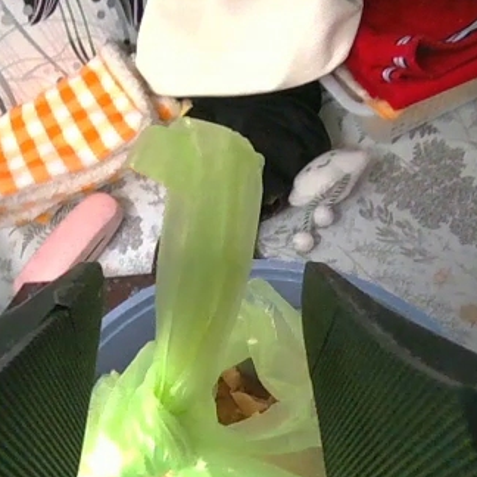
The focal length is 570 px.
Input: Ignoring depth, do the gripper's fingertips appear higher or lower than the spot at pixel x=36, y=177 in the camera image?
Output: lower
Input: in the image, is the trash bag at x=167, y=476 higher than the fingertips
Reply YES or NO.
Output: NO
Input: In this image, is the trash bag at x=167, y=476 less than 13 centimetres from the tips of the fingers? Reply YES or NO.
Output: YES
